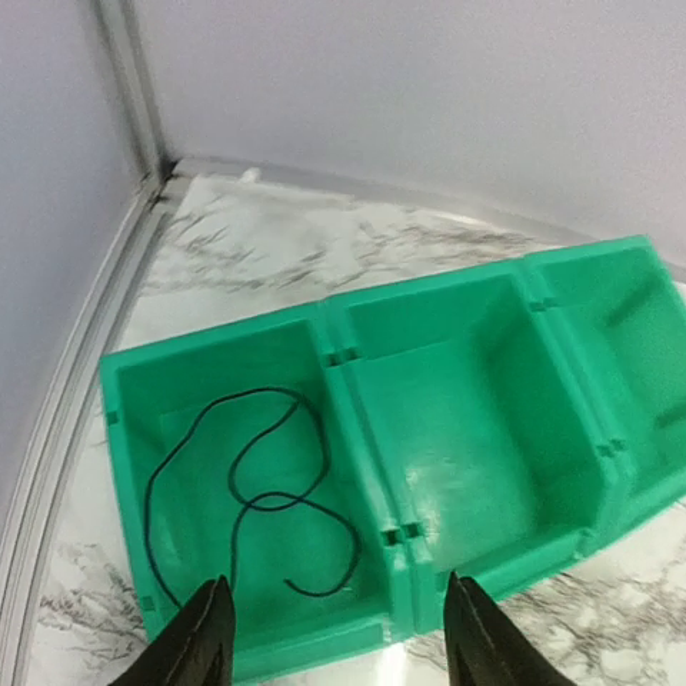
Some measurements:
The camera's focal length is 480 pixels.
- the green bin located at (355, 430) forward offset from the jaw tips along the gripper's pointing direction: 12.2 cm
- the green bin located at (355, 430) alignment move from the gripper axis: right 0.8 cm and down 3.7 cm
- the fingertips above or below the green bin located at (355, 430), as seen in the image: below
